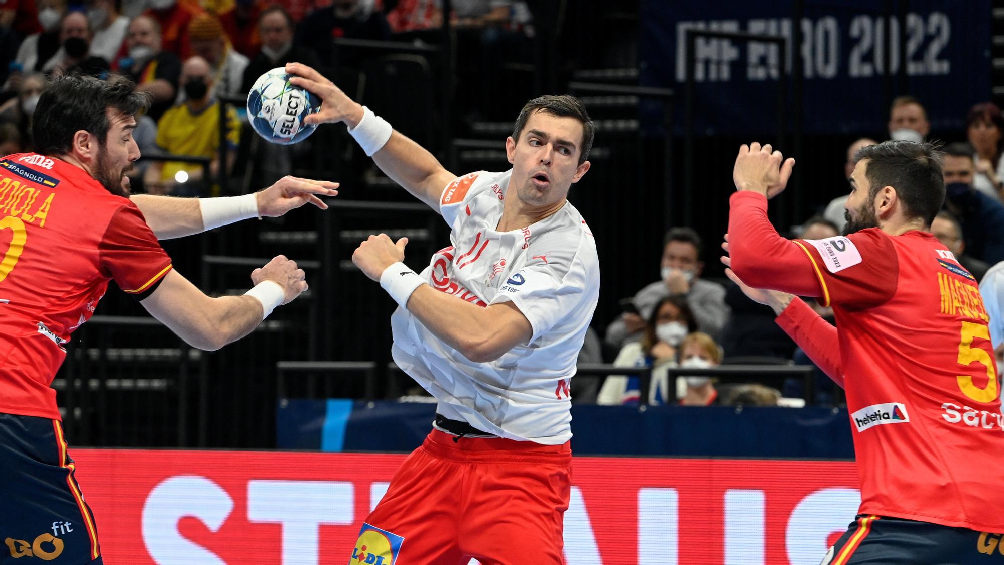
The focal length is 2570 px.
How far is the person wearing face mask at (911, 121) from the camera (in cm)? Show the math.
Endpoints: (908, 95), (908, 140)
Physical size ~ 34.1 cm
Size in pixels = 140 - 95 = 45 px
Depth = focal length * physical size / size in pixels = 2570 * 34.1 / 45 = 1947.5 cm
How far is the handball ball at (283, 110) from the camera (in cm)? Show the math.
Endpoints: (253, 83), (309, 135)
Physical size ~ 31.6 cm
Size in pixels = sqrt((309 - 253)**2 + (135 - 83)**2) = 76 px
Depth = focal length * physical size / size in pixels = 2570 * 31.6 / 76 = 1068.6 cm
